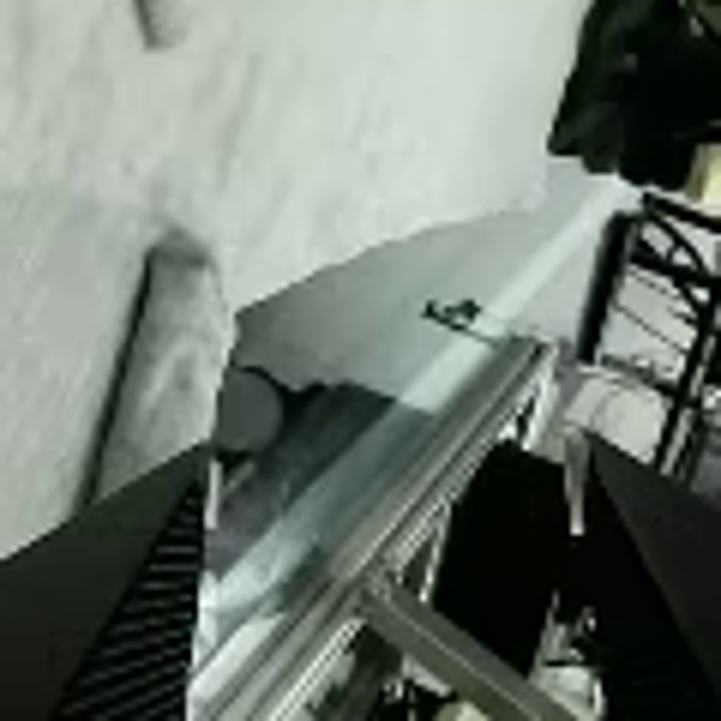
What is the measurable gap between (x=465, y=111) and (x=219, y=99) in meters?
0.250

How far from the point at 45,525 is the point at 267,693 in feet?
0.913

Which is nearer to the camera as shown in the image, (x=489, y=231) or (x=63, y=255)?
(x=63, y=255)

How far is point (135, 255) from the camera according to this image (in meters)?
0.371

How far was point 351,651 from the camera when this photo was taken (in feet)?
2.632

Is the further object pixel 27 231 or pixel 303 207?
pixel 303 207

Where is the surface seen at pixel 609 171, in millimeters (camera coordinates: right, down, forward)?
(187, -142, 1074)

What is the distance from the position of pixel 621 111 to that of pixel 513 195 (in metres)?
0.266

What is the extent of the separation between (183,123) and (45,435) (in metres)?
0.086

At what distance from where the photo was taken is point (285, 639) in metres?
0.671

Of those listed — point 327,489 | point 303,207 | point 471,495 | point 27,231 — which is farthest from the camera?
point 471,495

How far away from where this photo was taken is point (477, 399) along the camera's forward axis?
3.005ft

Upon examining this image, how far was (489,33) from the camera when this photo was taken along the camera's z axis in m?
0.614

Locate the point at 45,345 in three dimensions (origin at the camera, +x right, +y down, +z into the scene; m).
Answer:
(-0.075, -0.004, 0.344)

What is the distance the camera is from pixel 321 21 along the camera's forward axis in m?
0.432

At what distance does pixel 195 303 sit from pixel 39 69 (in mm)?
102

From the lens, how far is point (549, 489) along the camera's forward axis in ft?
2.803

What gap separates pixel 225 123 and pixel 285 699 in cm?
32.6

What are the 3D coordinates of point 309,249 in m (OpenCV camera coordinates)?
(-0.017, -0.038, 0.494)

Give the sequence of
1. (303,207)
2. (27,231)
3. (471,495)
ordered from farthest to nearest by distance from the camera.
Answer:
1. (471,495)
2. (303,207)
3. (27,231)

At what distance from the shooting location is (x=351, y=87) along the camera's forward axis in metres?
0.477

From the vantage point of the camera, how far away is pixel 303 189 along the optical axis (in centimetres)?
46.8

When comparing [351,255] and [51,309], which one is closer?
[51,309]
